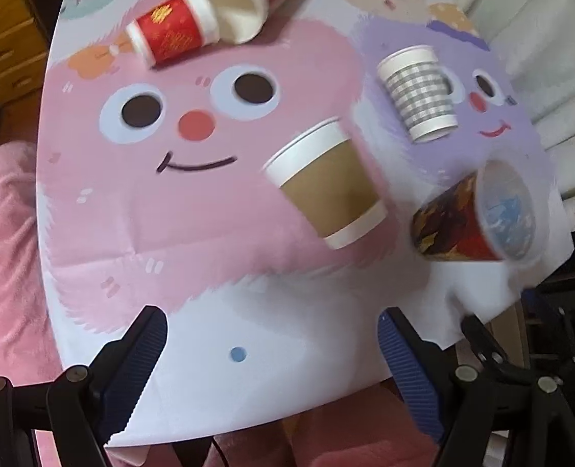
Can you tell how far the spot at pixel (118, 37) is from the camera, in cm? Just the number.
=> 28.0
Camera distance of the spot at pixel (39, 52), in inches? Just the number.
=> 26.6
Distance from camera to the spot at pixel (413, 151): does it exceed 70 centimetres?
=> No.
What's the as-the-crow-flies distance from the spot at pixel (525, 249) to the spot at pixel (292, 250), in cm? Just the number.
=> 20.0
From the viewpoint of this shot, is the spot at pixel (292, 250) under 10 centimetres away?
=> No.
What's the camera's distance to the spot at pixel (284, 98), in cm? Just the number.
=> 30.0
